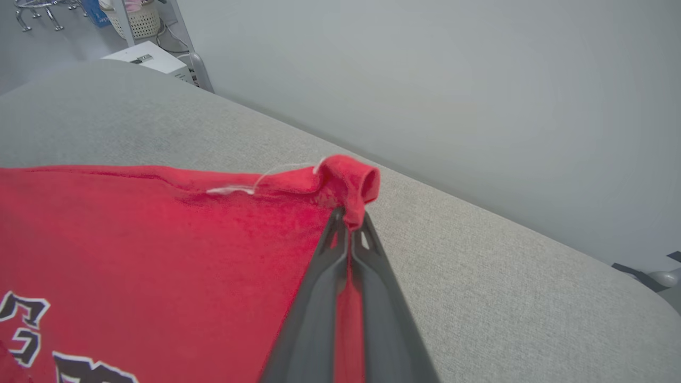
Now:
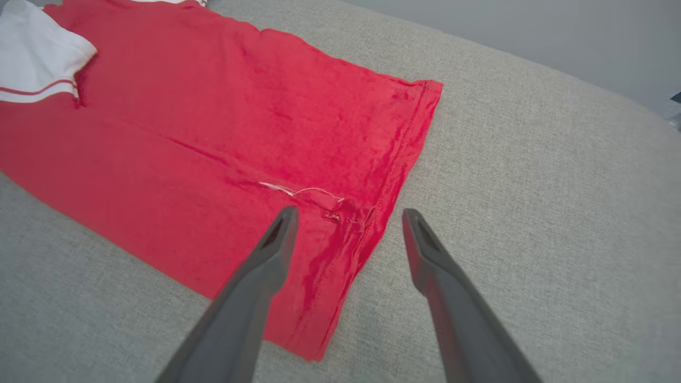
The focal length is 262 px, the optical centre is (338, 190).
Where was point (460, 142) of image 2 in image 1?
[455, 344]
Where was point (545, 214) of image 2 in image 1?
out of view
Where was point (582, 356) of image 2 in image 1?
out of view
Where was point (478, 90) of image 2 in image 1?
[475, 279]
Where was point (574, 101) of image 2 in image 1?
[569, 291]
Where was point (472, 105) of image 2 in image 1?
[468, 296]
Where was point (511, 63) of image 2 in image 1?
[507, 243]
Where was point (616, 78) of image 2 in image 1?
[613, 233]
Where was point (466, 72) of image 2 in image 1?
[464, 255]
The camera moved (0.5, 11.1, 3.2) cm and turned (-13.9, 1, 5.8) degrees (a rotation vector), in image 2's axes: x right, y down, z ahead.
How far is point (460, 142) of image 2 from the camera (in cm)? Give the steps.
Same point in image 1: (455, 344)
Lens distortion: small
Corrected for the turn = (455, 344) rotated by (13.9, -1, -5.8) degrees = (449, 257)
Shift in y = 257 − 142 = 115 px
Pixels from centre = 257 − 190 = 67 px
Depth = (focal length × move down − pixels from centre × move ahead) ÷ shift = (262 × 11.1 − 67 × 3.2) ÷ 115 = (2908.2 − 214.4) ÷ 115 = 2693.8 ÷ 115 = 23.4 cm
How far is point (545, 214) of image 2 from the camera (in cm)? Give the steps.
Same point in image 1: out of view, so can't triangulate
Depth by eye ≈ 21.0 cm
